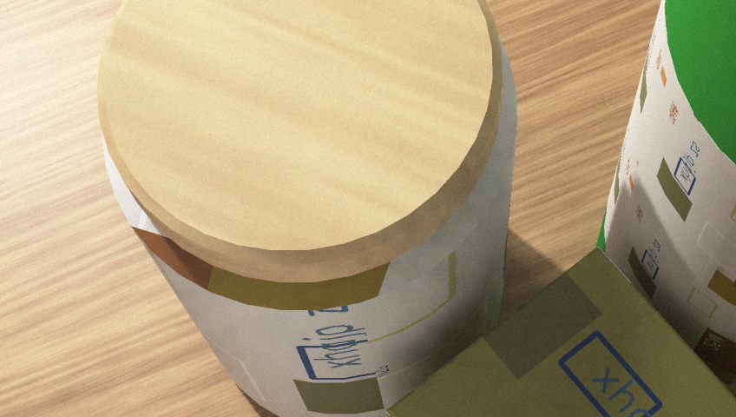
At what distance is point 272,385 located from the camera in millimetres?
336

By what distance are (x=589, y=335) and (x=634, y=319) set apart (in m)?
0.011

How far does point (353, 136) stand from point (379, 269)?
0.090ft

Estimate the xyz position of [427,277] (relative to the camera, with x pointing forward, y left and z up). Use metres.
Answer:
(0.270, -0.012, -0.014)

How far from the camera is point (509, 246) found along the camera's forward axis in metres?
0.396

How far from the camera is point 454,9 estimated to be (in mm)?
266

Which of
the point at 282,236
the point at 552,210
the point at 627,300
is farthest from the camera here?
the point at 552,210

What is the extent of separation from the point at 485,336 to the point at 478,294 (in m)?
0.017

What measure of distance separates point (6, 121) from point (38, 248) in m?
0.046

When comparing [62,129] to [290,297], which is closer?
[290,297]

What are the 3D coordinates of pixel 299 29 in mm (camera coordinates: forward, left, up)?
(266, 14, 36)

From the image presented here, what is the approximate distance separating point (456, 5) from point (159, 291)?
0.168 metres

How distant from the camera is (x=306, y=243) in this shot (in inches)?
9.82

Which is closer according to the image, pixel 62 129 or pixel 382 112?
pixel 382 112

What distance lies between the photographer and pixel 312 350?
294 mm

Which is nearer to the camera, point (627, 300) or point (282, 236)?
point (282, 236)

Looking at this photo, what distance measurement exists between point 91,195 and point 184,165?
0.163 metres

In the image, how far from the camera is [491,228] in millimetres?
286

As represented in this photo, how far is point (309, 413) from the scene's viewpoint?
0.355m

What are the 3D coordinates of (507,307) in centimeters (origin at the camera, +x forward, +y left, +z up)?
(38.9, -4.1, -2.9)

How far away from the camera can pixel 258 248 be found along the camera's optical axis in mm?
250

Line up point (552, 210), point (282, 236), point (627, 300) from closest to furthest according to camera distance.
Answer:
point (282, 236), point (627, 300), point (552, 210)

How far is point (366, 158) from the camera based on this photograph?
10.04 inches
